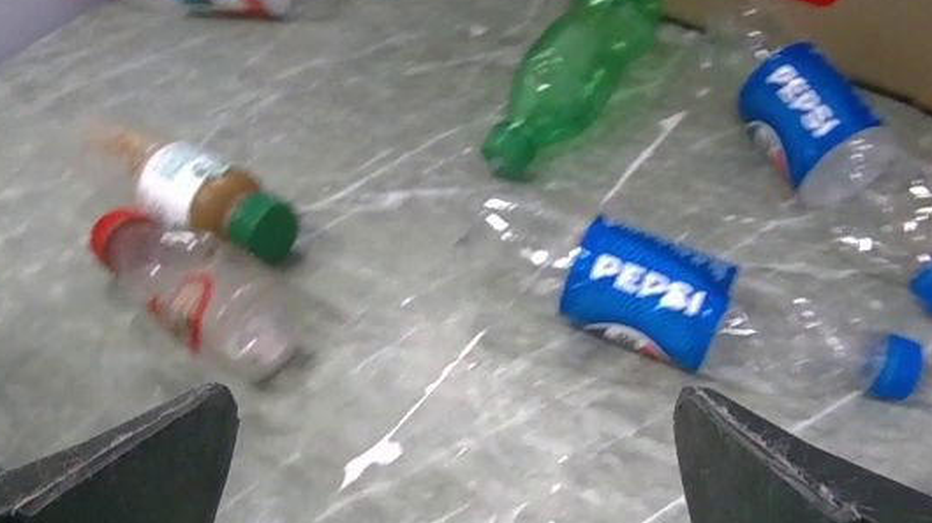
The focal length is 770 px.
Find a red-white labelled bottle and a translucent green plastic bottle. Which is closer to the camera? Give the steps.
Red-white labelled bottle: at (208, 293), depth ≈ 37.3 cm
Translucent green plastic bottle: at (598, 37), depth ≈ 47.5 cm
Depths: 37.3 < 47.5
Closer to the camera: red-white labelled bottle
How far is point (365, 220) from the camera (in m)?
0.477
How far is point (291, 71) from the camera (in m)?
0.580
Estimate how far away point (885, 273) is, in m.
0.410
